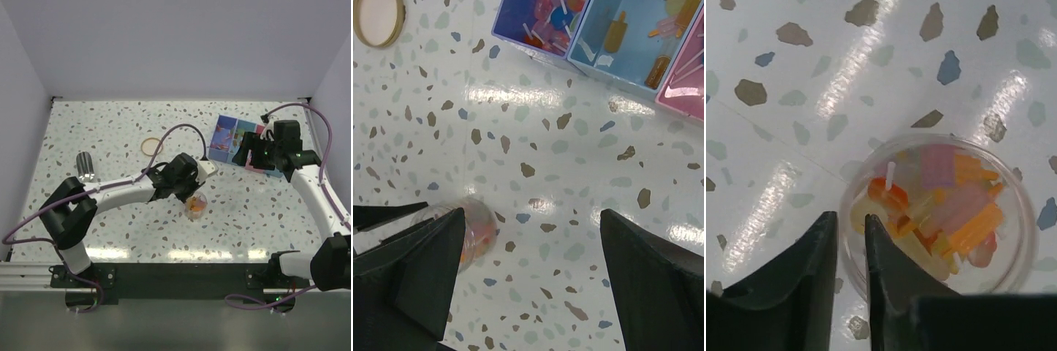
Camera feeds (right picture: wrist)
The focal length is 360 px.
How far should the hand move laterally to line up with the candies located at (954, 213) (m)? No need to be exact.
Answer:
0.05 metres right
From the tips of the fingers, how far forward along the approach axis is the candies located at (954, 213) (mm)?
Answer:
around 18 millimetres
